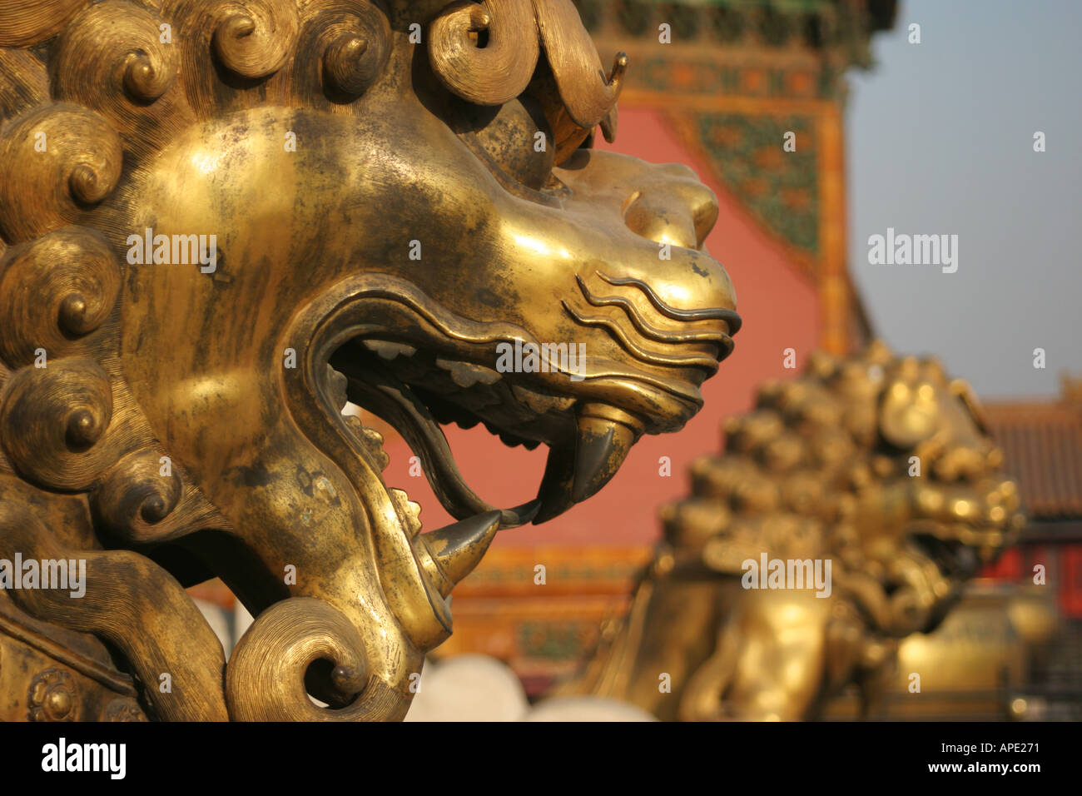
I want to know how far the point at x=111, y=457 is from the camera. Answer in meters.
1.535 meters
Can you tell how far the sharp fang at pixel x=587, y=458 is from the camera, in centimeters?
162.8 centimeters
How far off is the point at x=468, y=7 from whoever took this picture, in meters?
1.581 meters
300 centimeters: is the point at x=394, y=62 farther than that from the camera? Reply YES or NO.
NO
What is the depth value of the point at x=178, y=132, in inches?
60.3 inches
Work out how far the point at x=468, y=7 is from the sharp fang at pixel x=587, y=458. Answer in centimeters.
33.8 centimeters
